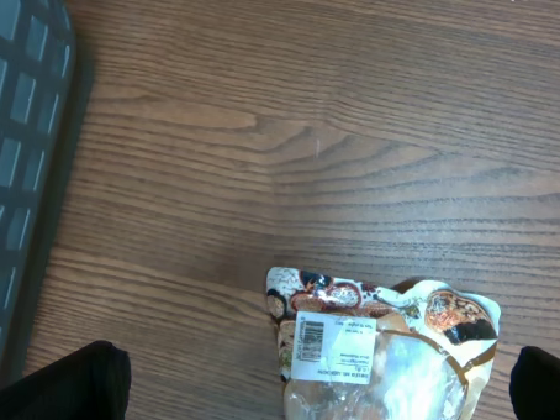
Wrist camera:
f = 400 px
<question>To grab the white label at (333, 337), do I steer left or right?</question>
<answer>Right.</answer>
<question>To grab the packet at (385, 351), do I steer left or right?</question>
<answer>Right.</answer>
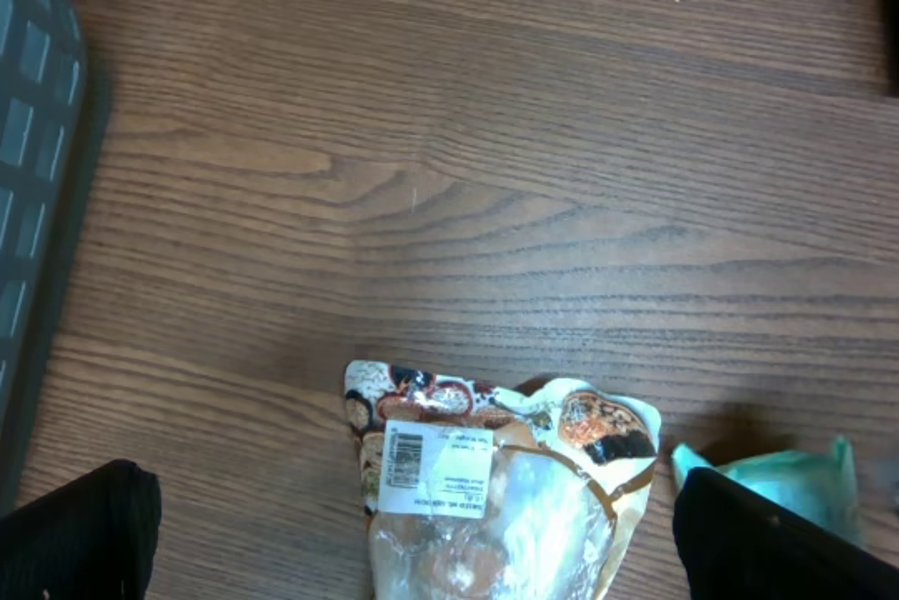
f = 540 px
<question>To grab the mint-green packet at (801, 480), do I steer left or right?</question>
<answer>Right.</answer>
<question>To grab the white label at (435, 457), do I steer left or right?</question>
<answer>Right.</answer>
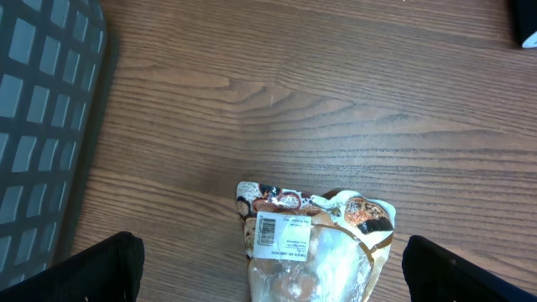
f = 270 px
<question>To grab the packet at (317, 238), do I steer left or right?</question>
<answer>Right.</answer>
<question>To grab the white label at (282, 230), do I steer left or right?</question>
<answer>Right.</answer>
